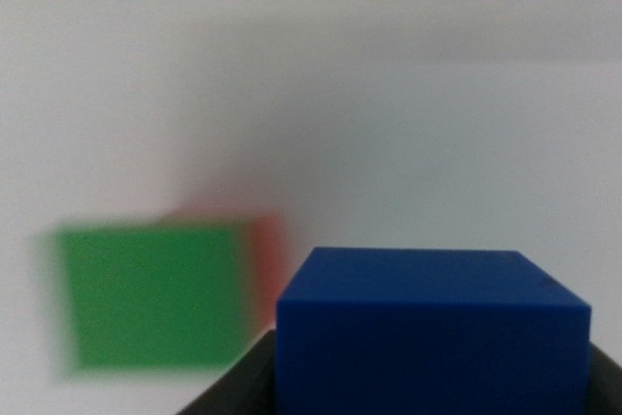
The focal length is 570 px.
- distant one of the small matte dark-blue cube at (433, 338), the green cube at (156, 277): the green cube
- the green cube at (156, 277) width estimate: 0.054 m
